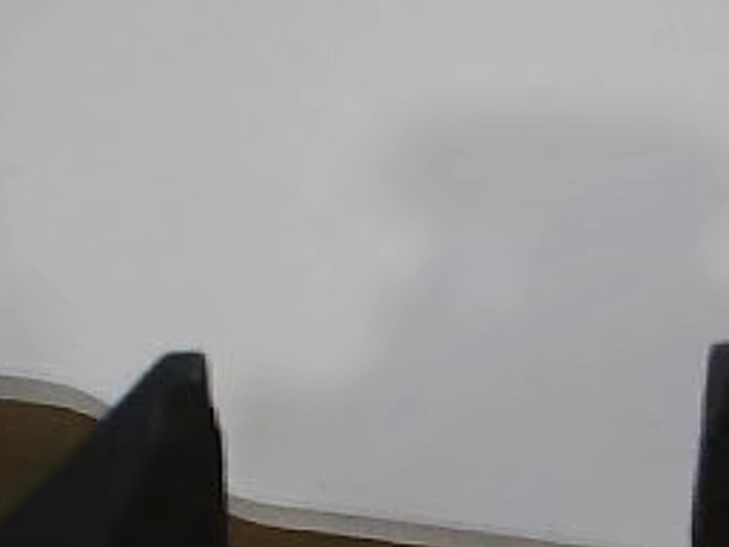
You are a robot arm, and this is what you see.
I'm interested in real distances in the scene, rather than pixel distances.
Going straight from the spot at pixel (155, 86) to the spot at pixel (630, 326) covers 16.5 cm.
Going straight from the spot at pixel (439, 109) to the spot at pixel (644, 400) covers 11.3 cm.
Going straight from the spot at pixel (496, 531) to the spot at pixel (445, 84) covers 14.5 cm.
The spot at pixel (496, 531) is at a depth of 37.1 cm.
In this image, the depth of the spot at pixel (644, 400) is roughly 38.7 cm.
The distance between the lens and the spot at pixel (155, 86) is 44.1 cm.
